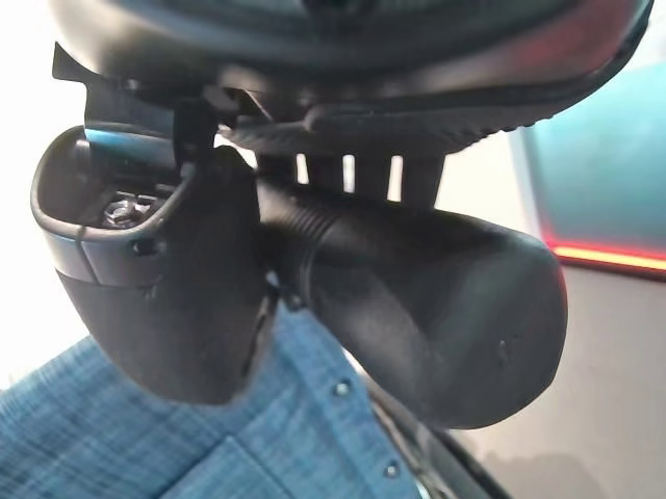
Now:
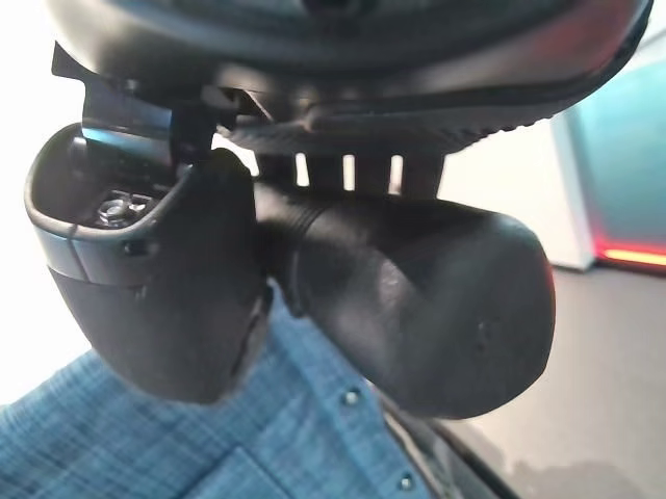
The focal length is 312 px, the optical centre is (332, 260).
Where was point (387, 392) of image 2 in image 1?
on the gripper
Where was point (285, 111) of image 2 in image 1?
on the gripper
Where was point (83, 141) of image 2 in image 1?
on the gripper
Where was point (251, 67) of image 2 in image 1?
on the gripper
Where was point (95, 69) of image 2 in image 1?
on the gripper
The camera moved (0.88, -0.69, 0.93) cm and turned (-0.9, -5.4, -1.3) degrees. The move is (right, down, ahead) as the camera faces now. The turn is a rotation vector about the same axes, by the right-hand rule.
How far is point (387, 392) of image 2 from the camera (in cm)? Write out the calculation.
Match in image 1: it moves with the camera, so can't triangulate
Depth ≈ 6.4 cm
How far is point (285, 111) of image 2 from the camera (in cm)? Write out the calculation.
Match in image 1: it moves with the camera, so can't triangulate
Depth ≈ 6.1 cm
